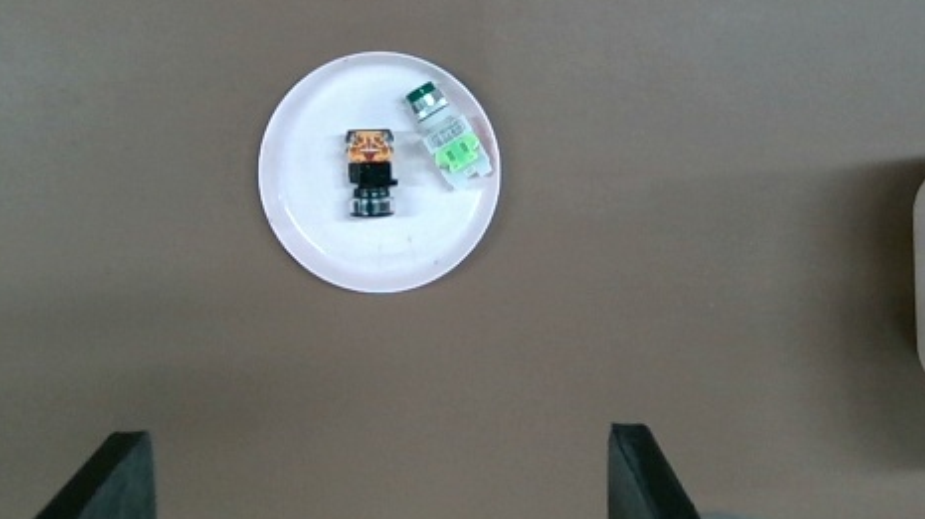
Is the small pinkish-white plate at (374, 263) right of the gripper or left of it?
left
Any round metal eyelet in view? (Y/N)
N
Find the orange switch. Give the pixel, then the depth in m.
(369, 170), 0.580 m
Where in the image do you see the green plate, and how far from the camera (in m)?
not in frame
